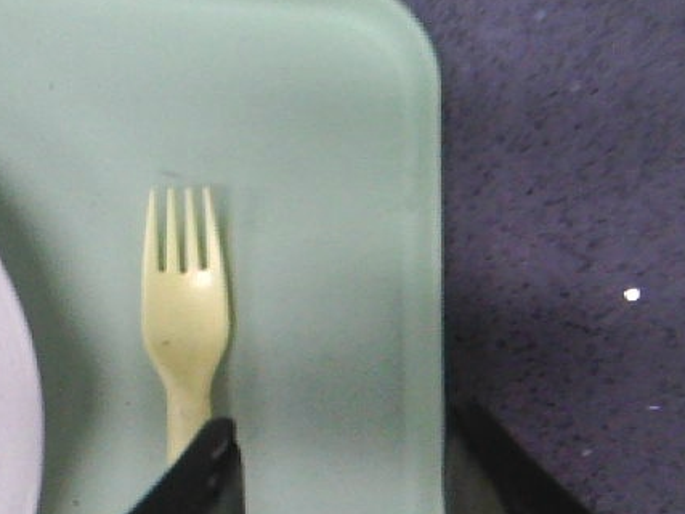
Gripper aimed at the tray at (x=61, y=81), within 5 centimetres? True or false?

false

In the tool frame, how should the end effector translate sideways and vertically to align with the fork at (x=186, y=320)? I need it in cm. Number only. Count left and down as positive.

4.9, 3.0

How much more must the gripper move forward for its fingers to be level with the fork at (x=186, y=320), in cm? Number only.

11.6

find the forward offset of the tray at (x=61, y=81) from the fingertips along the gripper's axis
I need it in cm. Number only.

14.7

